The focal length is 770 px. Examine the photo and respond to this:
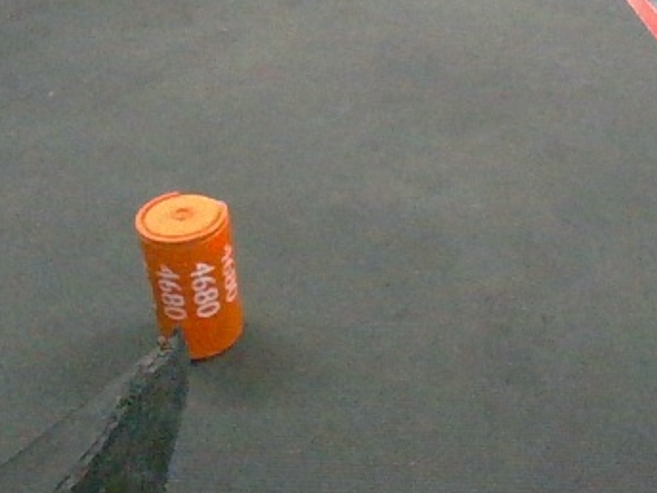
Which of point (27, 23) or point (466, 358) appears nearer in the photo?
point (466, 358)

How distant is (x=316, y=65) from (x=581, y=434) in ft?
1.70

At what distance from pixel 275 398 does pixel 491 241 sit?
0.619ft

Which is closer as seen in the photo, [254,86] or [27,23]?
[254,86]

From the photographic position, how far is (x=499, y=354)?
16.20 inches

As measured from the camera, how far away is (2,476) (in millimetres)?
80

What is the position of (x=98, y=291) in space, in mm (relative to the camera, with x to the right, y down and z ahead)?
(-134, 26, 471)

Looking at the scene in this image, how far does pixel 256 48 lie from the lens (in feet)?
2.70

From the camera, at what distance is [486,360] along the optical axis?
40.9 centimetres

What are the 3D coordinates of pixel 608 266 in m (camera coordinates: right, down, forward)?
(0.178, 0.013, 0.474)

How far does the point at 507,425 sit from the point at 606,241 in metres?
0.18

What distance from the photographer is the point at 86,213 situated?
547 mm

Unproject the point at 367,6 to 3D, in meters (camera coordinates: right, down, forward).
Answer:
(0.050, -0.300, 0.942)

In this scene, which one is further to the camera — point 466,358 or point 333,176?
point 333,176

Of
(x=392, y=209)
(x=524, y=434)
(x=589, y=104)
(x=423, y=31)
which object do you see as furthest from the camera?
(x=423, y=31)

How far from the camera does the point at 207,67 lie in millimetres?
781

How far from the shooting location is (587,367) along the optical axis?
40.1 cm

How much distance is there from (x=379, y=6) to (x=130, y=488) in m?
0.92

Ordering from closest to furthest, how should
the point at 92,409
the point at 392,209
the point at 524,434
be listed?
the point at 92,409 → the point at 524,434 → the point at 392,209

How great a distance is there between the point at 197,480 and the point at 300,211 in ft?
0.75

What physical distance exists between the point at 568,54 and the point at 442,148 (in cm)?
27.7

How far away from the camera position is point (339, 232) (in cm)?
51.7

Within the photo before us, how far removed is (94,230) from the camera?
1.736ft
